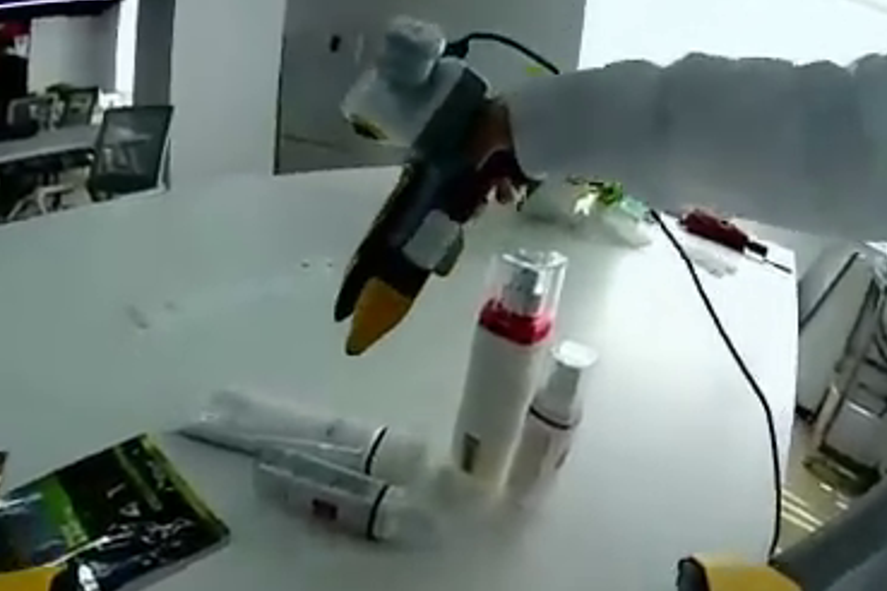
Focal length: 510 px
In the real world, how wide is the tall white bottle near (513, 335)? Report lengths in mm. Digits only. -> 40
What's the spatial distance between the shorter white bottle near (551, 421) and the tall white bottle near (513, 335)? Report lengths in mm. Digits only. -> 56
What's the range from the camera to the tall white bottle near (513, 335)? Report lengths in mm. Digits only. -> 282
